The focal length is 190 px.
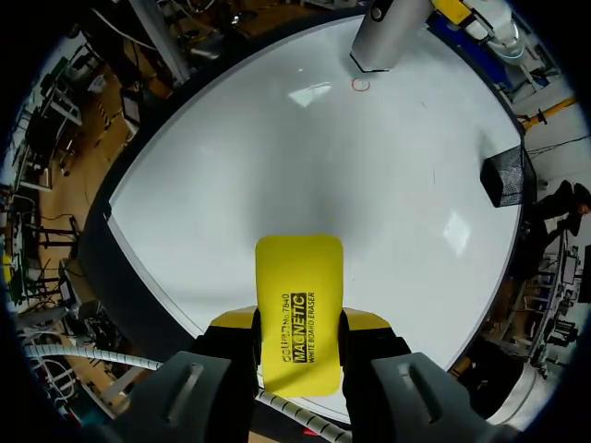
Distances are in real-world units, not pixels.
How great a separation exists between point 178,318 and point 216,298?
0.208 feet

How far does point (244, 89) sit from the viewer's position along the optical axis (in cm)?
19.9

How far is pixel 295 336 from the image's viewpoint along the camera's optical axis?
88mm

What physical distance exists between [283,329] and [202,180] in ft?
0.569

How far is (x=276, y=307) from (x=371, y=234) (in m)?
0.142

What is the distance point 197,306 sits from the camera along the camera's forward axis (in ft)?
0.592

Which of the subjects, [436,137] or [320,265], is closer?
[320,265]

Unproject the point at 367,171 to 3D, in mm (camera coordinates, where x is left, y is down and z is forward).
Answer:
(-75, -61, 201)

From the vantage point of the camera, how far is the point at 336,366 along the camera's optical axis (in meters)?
0.085

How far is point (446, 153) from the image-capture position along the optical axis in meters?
0.212

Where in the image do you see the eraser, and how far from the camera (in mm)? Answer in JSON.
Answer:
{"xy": [297, 278], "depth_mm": 95}

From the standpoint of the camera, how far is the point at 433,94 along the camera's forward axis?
0.220 metres

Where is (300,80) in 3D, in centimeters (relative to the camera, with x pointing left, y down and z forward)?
(0.0, -19.0, 20.4)

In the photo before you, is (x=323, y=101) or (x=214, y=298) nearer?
(x=214, y=298)

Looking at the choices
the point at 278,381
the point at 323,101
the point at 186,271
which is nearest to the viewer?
the point at 278,381

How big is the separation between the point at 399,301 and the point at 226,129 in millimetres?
284

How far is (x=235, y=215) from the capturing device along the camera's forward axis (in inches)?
7.46

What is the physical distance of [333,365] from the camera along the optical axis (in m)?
0.085
